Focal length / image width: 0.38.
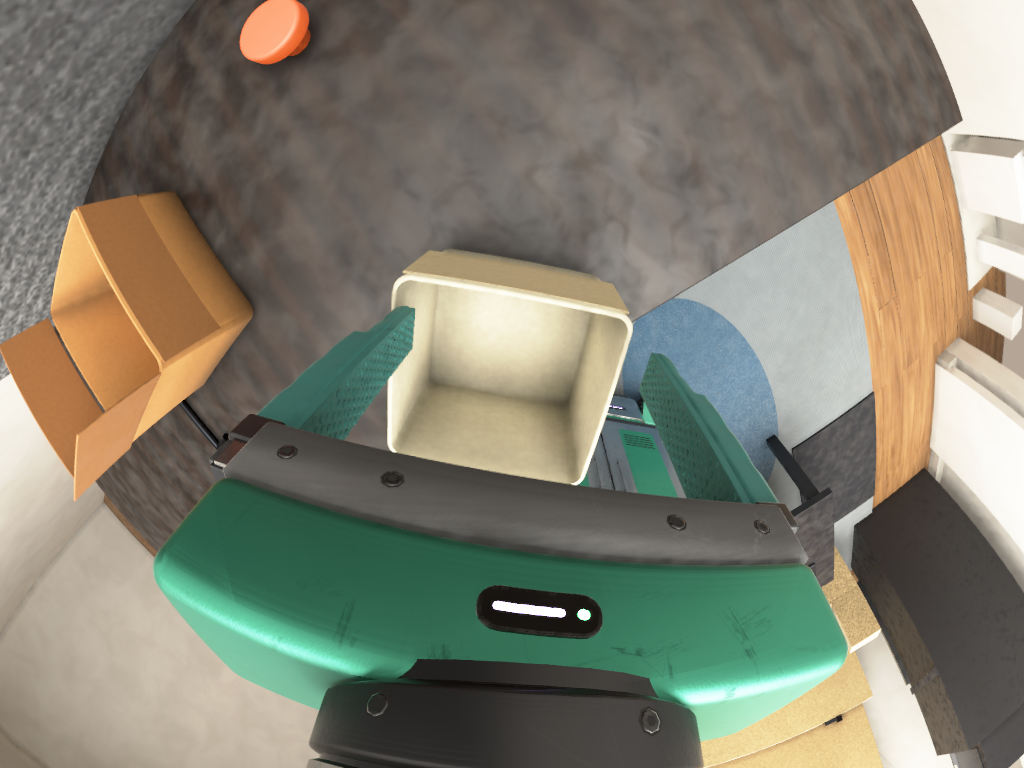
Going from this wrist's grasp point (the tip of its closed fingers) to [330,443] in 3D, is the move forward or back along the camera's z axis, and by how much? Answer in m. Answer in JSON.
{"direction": "back", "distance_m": 0.130}

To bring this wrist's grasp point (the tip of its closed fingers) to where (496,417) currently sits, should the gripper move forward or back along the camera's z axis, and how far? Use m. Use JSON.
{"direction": "forward", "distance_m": 0.098}

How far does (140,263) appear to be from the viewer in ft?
0.676

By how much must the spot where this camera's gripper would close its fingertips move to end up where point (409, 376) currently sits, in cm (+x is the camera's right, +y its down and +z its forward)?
(-8.1, 1.3, 5.5)

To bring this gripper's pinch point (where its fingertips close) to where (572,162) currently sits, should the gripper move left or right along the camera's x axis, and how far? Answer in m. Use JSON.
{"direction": "right", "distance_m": 0.034}

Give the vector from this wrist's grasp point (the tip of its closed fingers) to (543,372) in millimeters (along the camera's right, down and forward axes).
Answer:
(16, 9, 124)

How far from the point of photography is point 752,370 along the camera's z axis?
47.70 inches

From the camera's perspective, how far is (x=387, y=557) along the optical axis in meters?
0.055

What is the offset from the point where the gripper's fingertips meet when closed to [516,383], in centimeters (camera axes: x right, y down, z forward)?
(-0.7, 1.8, 13.0)

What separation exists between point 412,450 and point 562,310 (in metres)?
0.158

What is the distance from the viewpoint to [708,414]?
14.5 centimetres

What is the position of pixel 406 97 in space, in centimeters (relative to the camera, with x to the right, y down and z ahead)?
(-8.1, -21.9, 23.5)

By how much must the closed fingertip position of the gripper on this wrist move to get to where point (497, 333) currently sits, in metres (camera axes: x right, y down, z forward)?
(-0.022, -0.023, 0.110)

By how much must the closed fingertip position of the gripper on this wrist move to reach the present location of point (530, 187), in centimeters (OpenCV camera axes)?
(0.3, -12.8, 5.8)

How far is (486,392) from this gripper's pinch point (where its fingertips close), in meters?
0.137

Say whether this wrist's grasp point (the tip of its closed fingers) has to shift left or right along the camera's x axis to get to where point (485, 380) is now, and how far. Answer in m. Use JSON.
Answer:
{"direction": "left", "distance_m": 0.033}

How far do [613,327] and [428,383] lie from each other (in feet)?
0.556

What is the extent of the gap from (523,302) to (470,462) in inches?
5.22

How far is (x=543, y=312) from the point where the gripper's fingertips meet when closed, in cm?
10.8

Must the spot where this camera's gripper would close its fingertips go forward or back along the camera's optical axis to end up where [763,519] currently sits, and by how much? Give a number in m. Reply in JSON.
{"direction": "back", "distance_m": 0.131}
